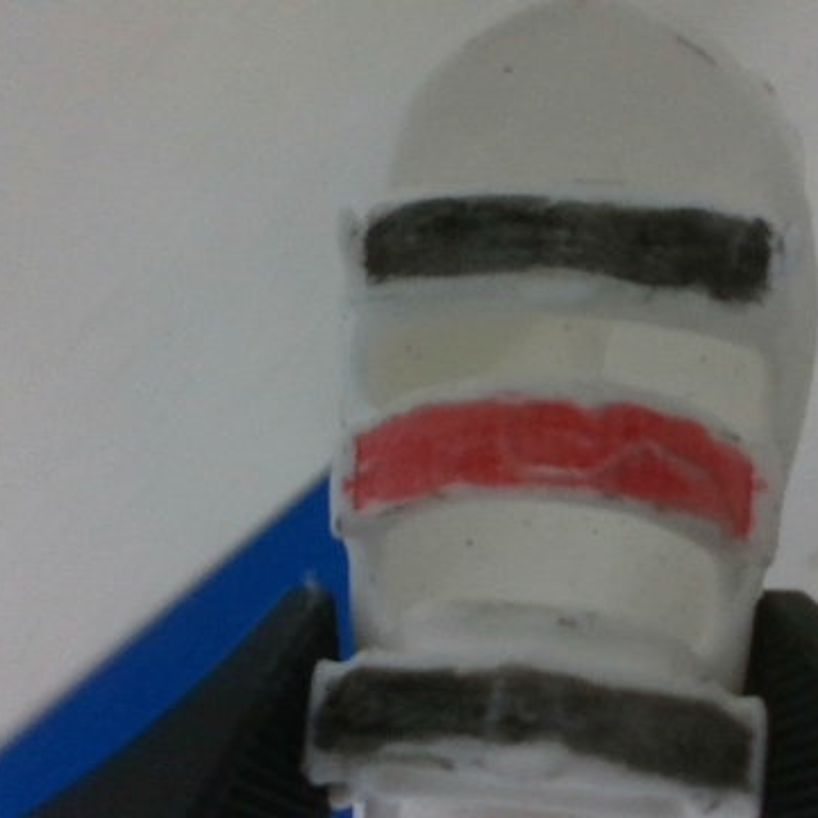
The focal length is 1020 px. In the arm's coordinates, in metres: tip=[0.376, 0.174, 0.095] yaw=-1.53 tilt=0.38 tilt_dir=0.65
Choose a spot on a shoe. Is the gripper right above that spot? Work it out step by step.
Shoe: at (551, 432)
Going straight down, the gripper lands at: (525, 691)
Gap right in the image ≈ 0.007 m
Gap up in the image ≈ 0.032 m
Image right, in the arm's axes = (cos(yaw), sin(yaw)) = (cos(-1.53), sin(-1.53)) = (0.041, -0.999)
Image up, in the arm's axes = (-sin(yaw), cos(yaw)) = (0.999, 0.041)
Move = gap right * image right + gap up * image up = 0.007 * (0.041, -0.999) + 0.032 * (0.999, 0.041) = (0.032, -0.006) m
Goal = tip + move = (0.376, 0.174) + (0.032, -0.006) = (0.408, 0.168) m
Distance to move = sqrt(0.032^2 + (-0.006)^2) = 0.033 m
Lined up (within 0.02 m)? 0.033 >= 0.02, so no
